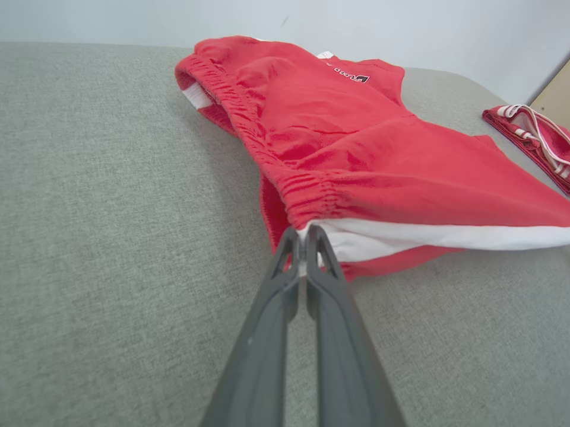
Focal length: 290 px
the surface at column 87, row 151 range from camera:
16.9 centimetres.
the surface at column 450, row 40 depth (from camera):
70.8 centimetres.
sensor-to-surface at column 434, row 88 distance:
43.1 centimetres.
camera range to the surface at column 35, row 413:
9.8 centimetres.
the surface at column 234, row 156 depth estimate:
19.5 centimetres.
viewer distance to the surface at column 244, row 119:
16.6 centimetres.
